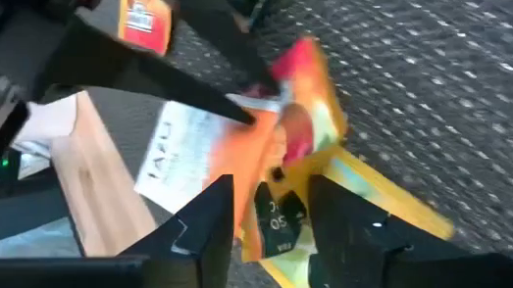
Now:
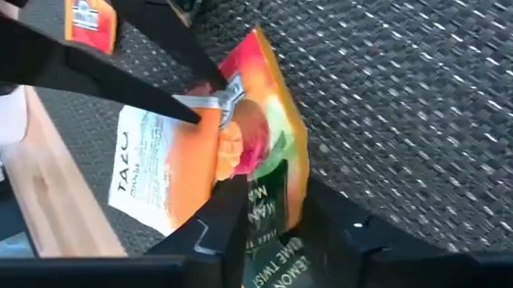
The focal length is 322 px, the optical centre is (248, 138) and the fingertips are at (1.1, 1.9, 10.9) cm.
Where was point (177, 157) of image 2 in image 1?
[221, 152]
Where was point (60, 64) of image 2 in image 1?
[134, 69]
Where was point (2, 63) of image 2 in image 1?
[89, 69]
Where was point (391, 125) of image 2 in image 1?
[463, 137]
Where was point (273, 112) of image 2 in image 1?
[319, 116]
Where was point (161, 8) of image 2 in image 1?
[229, 14]
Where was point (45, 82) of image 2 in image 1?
[121, 85]
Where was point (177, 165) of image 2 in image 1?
[219, 159]
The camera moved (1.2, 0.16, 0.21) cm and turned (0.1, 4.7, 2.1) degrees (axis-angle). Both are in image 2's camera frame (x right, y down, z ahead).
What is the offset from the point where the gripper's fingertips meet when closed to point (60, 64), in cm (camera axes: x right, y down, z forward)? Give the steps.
Match in image 1: (134, 69)
Lens distortion: small
Corrected for the turn = (134, 69) rotated by (-0.1, -4.7, -2.1) degrees = (101, 72)
Disparity in x = 101 - 60 = 41 px
Pixels from centre = 101 - 248 = -147 px
Depth = (focal length · move right - pixels from centre · move ahead) / disparity = (322 · 1.2 - (-147) · 0.21) / 41 = (386.4 - (-30.87)) / 41 = 417.27 / 41 = 10.2 cm
Right of the camera = (x - centre x) · depth / focal length = (60 - 248) · 10.2 / 322 = -6.0 cm
Down from the camera = (y - centre y) · depth / focal length = (64 - 138) · 10.2 / 322 = -2.3 cm
Offset = (right, down, depth) - fingertips = (-6.0, -2.3, 10.2) - (1.1, 1.9, 10.9) = (-7.1, -4.2, -0.7) cm
Is that point where the fingertips would close? no
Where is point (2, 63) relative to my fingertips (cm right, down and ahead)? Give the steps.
Match in image 1: (89, 69)
Lens distortion: small
Corrected for the turn = (89, 69) rotated by (-0.1, -4.7, -2.1) degrees = (52, 73)
Disparity in x = 52 - 2 = 50 px
Pixels from centre = 52 - 248 = -196 px
Depth = (focal length · move right - pixels from centre · move ahead) / disparity = (322 · 1.2 - (-196) · 0.21) / 50 = (386.4 - (-41.16)) / 50 = 427.56 / 50 = 8.6 cm
Right of the camera = (x - centre x) · depth / focal length = (2 - 248) · 8.6 / 322 = -6.6 cm
Down from the camera = (y - centre y) · depth / focal length = (63 - 138) · 8.6 / 322 = -2.0 cm
Offset = (right, down, depth) - fingertips = (-6.6, -2.0, 8.6) - (1.1, 1.9, 10.9) = (-7.7, -3.9, -2.3) cm
Is that point where the fingertips would close? no
